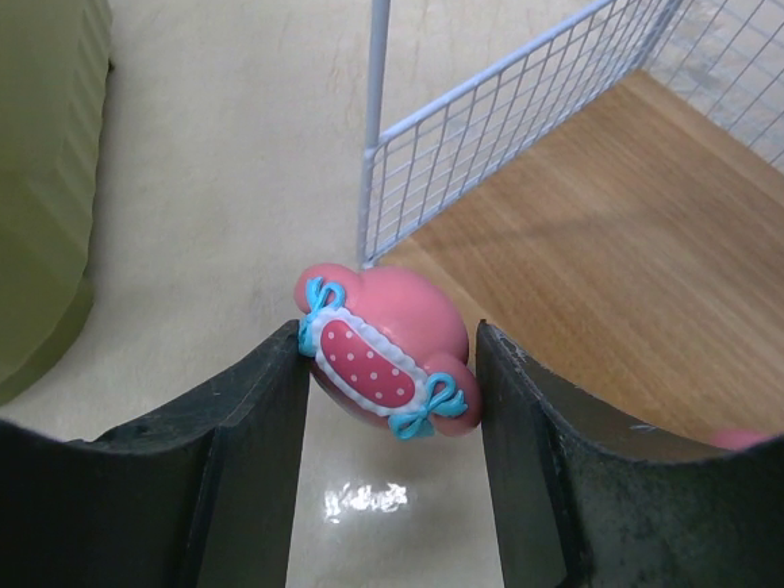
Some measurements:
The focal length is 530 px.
How far does the camera sit from the pink bear toy located at (385, 338)? Round it. Use a full sentence.
Measured from the camera, the pink bear toy located at (385, 338) is 12 centimeters away.
Before I do anything, I need to know how wide the pink bear toy located at (385, 338) is. Round it. Use a full sentence.
In reality, the pink bear toy located at (385, 338) is 4 centimeters wide.
